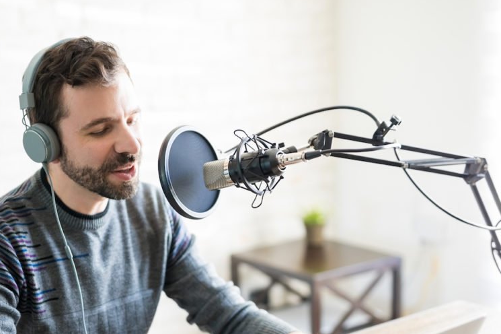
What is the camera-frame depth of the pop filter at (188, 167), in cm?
108.3
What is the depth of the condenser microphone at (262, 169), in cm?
94.9
